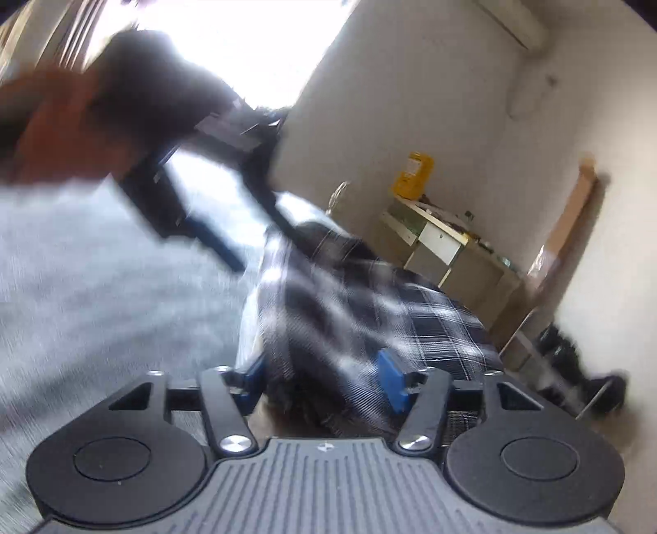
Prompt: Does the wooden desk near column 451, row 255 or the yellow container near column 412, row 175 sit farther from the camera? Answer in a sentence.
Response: Of the wooden desk near column 451, row 255 and the yellow container near column 412, row 175, the one farther from the camera is the yellow container.

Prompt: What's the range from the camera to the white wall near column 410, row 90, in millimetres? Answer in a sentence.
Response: From where the picture was taken, the white wall near column 410, row 90 is about 1468mm away.

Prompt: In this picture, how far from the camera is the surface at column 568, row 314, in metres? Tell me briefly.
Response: The surface at column 568, row 314 sits 0.943m from the camera.

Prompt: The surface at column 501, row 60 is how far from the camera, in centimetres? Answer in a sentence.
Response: The range from the camera to the surface at column 501, row 60 is 136.7cm.

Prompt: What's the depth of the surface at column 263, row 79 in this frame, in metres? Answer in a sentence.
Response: The estimated depth of the surface at column 263, row 79 from the camera is 1.733m.

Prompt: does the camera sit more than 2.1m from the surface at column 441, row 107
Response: No.

